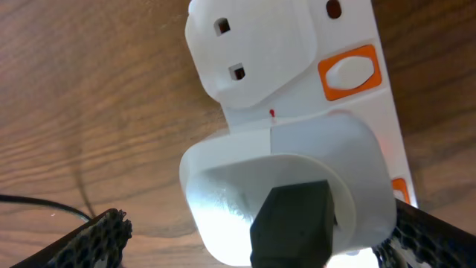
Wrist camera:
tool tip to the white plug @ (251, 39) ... 0.071 meters
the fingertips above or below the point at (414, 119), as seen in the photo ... below
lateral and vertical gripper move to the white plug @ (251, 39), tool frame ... right by 0.006 meters; up by 0.065 meters
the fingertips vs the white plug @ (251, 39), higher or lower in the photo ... lower
